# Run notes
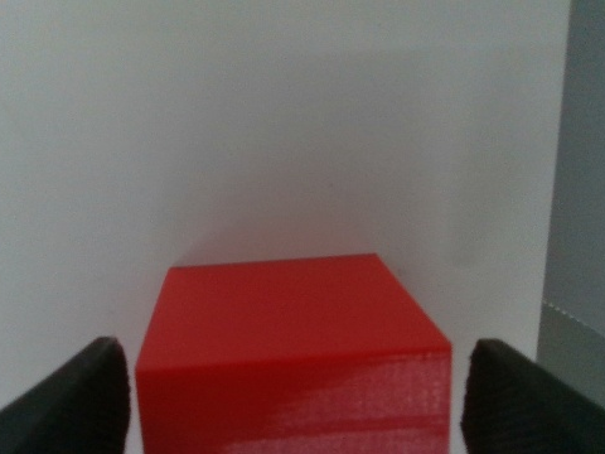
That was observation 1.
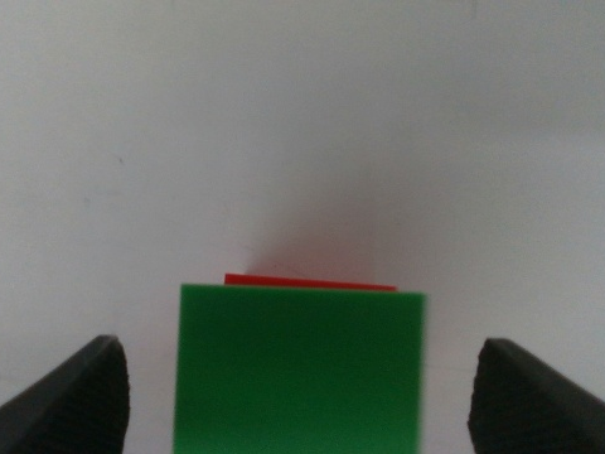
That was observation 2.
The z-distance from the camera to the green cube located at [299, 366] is 0.118 m.
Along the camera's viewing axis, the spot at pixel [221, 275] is 0.214 m out.
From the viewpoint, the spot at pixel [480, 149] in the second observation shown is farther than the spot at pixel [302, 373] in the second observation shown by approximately 0.102 m.
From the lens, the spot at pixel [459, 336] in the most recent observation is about 0.212 m away.
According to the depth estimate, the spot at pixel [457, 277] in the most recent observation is 0.214 m from the camera.
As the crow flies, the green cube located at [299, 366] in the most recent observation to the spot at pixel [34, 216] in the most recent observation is 0.144 m.
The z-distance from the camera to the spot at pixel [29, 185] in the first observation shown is 0.130 m.
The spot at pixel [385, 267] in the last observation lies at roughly 0.214 m from the camera.
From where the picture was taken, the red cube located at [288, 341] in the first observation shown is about 0.098 m away.
